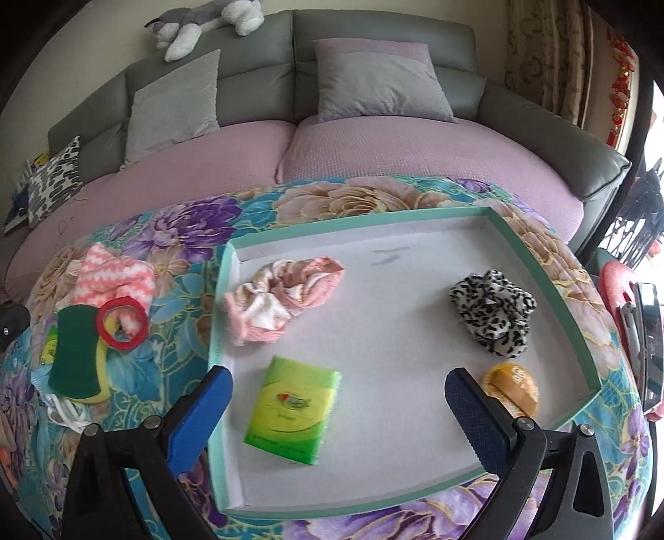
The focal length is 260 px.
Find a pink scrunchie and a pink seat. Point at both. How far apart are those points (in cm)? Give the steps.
Pink scrunchie: at (282, 297), depth ≈ 18.6 cm
Pink seat: at (373, 153), depth ≈ 42.4 cm
Offset across the image ≈ 28.6 cm
Depth offset = 42.4 − 18.6 = 23.8 cm
Total distance = √(offset across the image² + depth offset²) = √(28.6² + 23.8²) = 37.2 cm
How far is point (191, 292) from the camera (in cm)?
23.3
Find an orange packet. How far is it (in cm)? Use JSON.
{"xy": [513, 386], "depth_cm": 13.8}
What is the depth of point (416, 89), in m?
0.54
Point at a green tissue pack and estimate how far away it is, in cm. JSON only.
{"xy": [292, 408], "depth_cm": 14.1}
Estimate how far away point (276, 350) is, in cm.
19.1
